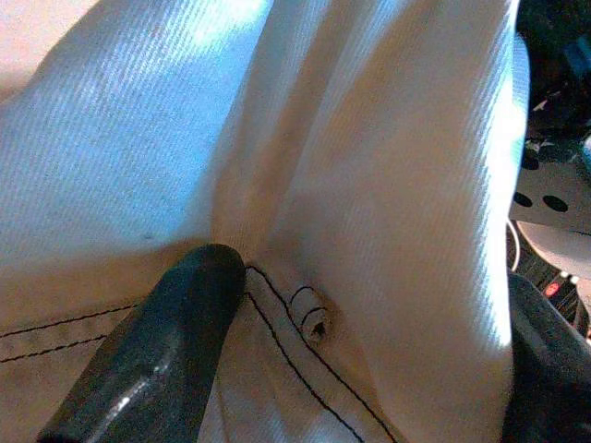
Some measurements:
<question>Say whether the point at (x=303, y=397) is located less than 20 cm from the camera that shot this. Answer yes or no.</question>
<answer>yes</answer>
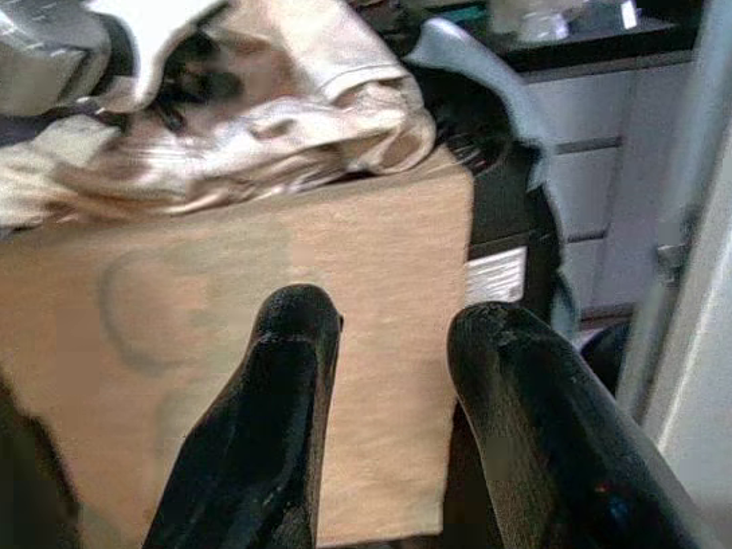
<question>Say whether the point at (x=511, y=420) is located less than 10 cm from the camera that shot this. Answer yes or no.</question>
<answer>yes</answer>
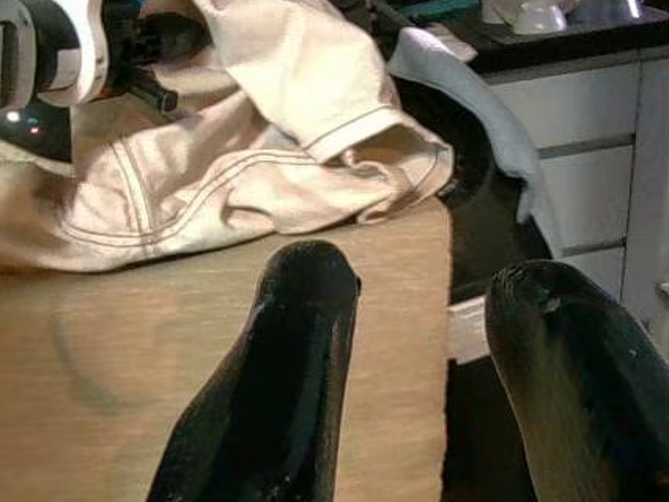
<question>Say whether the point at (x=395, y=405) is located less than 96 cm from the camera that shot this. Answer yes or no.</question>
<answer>yes</answer>
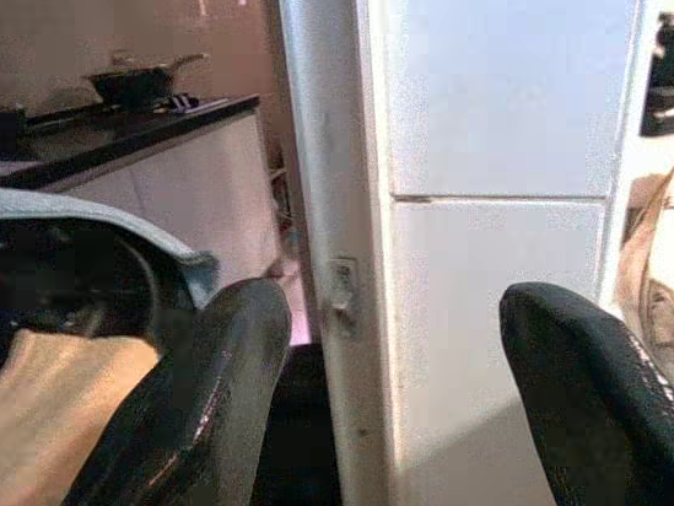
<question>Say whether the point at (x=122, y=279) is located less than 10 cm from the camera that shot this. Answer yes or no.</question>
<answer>no</answer>
